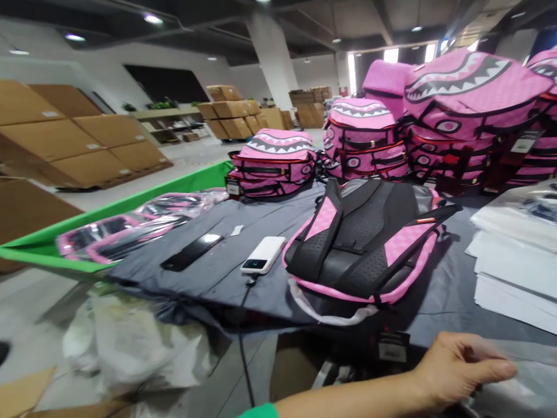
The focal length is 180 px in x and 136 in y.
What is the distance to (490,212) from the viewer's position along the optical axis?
398mm

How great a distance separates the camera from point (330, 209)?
0.447 m

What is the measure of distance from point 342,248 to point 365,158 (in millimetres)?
555

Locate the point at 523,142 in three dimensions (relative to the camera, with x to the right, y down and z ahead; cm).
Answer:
(80.1, -31.2, 35.6)

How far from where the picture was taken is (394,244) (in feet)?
0.975

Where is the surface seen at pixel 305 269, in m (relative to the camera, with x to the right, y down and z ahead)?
(0.052, 0.153, 0.353)

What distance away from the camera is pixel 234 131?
240.84 inches

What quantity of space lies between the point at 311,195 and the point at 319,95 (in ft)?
22.879

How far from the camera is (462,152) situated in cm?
45.8

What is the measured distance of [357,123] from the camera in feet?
2.255

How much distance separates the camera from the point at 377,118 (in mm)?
709

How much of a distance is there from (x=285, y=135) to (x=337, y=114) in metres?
0.310

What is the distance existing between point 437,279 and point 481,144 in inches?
25.21

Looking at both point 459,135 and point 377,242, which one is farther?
point 459,135

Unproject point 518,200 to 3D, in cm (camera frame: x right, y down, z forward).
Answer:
(88.2, -4.7, 40.4)

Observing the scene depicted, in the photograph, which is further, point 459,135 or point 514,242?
point 459,135

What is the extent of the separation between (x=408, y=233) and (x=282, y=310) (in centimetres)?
35.6

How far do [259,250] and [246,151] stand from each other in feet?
2.107

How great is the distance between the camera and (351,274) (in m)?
0.286

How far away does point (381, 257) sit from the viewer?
0.939 ft
